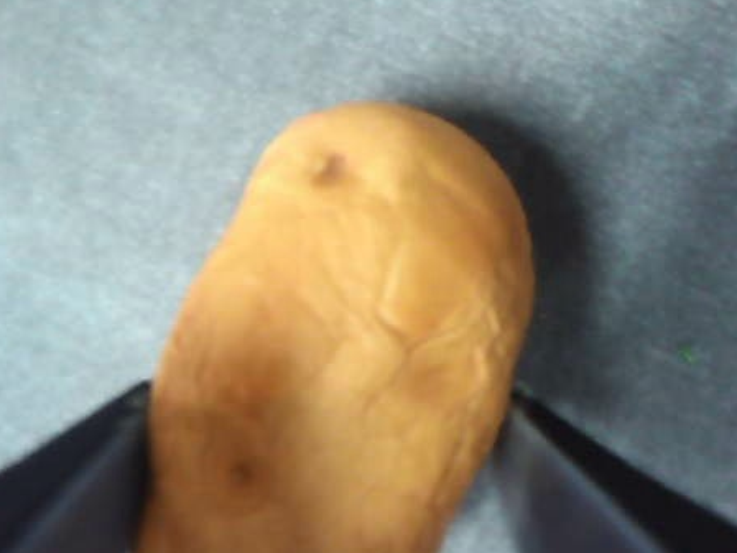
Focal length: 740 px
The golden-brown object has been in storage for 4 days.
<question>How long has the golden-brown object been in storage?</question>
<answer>4 days</answer>
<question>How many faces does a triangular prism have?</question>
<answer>A triangular prism has five faces: two triangles and three rectangles or other parallelograms.</answer>
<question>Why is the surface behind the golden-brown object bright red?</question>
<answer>It isn't red; the surface behind the object is grey.</answer>
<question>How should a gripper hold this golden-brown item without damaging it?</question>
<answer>Hold it gently with even pressure from both sides, so the skin isn't crushed or torn.</answer>
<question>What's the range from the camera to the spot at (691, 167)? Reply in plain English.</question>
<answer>The camera sees the spot at (691, 167) at a depth of 5.6in.</answer>
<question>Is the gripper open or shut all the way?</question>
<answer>It's open, with its two jaws apart on either side of the golden-brown object.</answer>
